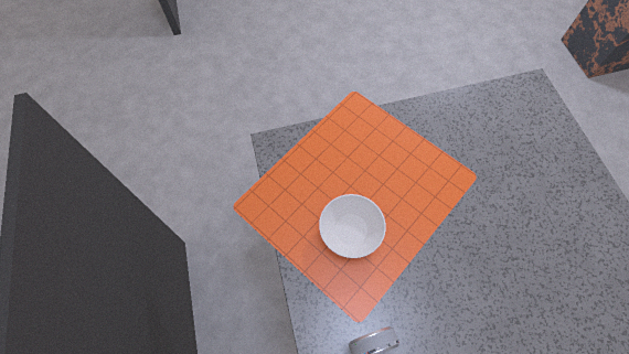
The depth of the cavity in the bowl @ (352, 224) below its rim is 3.0 centimeters.
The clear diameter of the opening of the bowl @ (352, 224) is 12.9 centimeters.
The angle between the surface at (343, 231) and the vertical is 90°.
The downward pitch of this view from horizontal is 65°.
